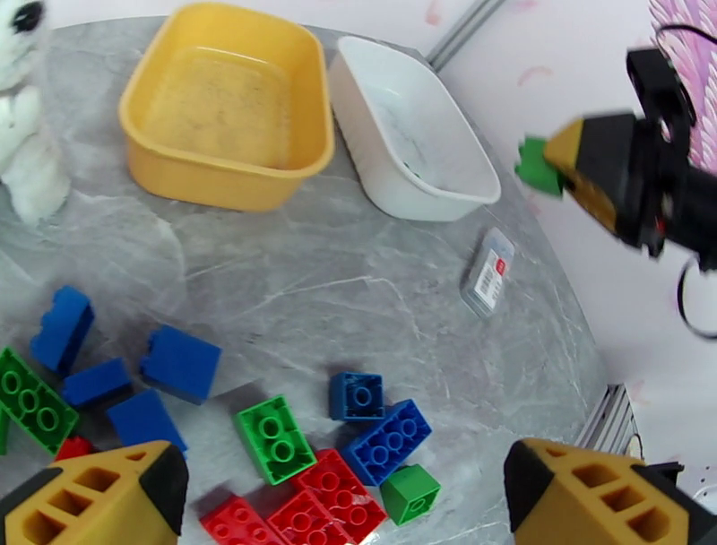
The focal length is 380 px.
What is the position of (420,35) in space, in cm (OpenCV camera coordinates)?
(13.9, -46.6, 58.7)

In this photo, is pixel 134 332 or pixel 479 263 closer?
pixel 134 332

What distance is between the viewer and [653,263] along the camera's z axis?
0.444 meters

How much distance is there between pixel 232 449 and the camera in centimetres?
21.0

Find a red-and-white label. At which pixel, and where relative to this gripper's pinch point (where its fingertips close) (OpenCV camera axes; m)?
(488, 272), offset (0.149, -0.059, 0.295)

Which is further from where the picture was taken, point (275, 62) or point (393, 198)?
point (275, 62)

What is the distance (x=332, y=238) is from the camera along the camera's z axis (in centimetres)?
32.0

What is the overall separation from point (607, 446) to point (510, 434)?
270mm

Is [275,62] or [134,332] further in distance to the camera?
[275,62]

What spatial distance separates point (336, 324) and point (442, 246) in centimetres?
16.4

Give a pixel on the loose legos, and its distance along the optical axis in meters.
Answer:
(358, 447), 0.228 meters

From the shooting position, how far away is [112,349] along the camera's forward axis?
0.197 meters

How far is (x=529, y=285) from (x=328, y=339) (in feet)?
1.018

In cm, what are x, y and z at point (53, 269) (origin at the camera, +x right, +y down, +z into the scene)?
(-19.7, -0.8, 19.1)

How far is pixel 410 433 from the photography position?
0.830 feet

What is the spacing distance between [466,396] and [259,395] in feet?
0.624

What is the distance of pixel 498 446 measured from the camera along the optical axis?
316 mm

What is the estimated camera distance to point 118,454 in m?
0.075

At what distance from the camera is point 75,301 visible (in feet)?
0.554
